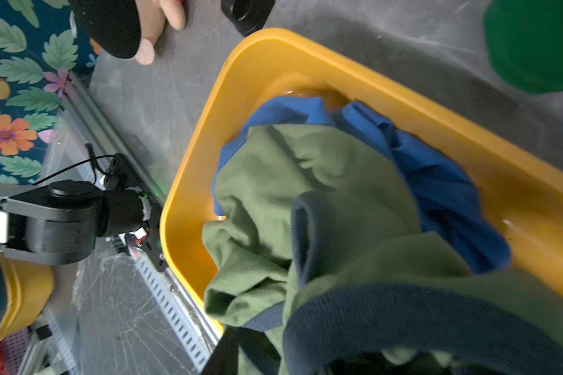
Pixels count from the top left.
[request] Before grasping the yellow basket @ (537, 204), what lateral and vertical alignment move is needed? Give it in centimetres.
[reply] right: 17 centimeters; up: 2 centimeters
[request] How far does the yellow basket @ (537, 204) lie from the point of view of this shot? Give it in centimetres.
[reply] 15 centimeters
